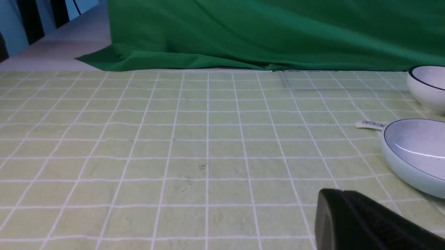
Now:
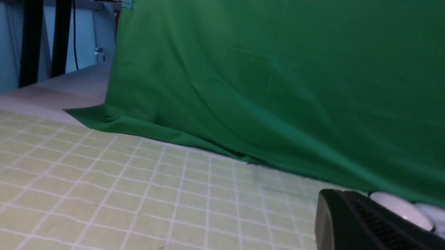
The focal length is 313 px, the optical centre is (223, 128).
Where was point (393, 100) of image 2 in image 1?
out of view
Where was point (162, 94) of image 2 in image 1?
[166, 18]
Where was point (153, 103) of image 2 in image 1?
[160, 30]
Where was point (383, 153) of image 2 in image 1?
[421, 24]
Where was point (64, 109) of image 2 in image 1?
[76, 58]
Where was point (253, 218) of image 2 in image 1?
[288, 122]
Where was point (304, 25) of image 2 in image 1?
out of view
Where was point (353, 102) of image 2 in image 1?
out of view
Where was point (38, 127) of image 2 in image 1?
[56, 81]
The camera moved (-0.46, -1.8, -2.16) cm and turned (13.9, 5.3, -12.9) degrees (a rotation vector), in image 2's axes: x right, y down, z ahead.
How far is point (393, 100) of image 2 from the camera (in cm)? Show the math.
Match in image 1: out of view, so can't triangulate
Depth ≈ 65.4 cm
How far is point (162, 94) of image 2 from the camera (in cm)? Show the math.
Match in image 1: (166, 18)
Lens distortion: small
With the camera's turn undone = (166, 18) rotated by (-13.9, -5.3, 12.9) degrees = (157, 84)
Disparity in y = 84 - 94 = -10 px
Pixels from centre = 84 - 128 = -44 px
Depth = (focal length · move down - pixels from centre · move ahead) / disparity = (313 · (-1.8) - (-44) · (-2.16)) / (-10) = (-563.4 - 95.04) / (-10) = -658.44 / (-10) = 65.8 cm
